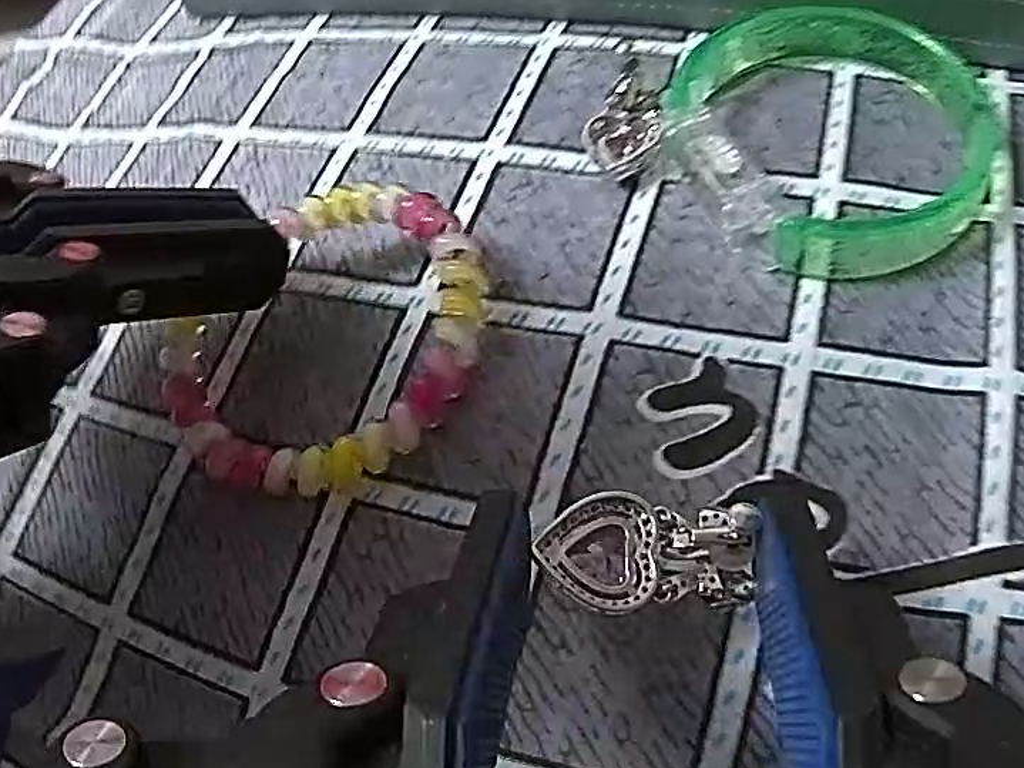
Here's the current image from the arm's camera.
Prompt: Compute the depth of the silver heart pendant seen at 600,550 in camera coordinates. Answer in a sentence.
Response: In this image, the depth of the silver heart pendant seen at 600,550 is roughly 13 centimeters.

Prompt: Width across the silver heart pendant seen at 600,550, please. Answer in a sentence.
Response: The silver heart pendant seen at 600,550 is roughly 2 centimeters across.

